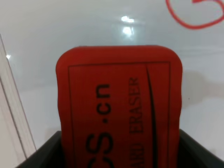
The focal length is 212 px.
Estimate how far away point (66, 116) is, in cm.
9.6
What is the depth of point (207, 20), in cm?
16.5
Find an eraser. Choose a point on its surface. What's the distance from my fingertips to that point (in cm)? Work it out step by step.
Where the fingertips would meet: at (119, 136), depth: about 12.4 cm
Eraser: at (119, 101), depth: about 9.6 cm
Ahead = object depth - fingertip depth = 9.6 - 12.4 = -2.8 cm
Right of the fingertips: about -0.1 cm
Down from the fingertips: about -2.3 cm
Distance = sqrt(ahead^2 + right^2 + down^2) = sqrt((-2.8)^2 + (-0.1)^2 + (-2.3)^2) = 3.6 cm
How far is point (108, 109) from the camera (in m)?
0.096
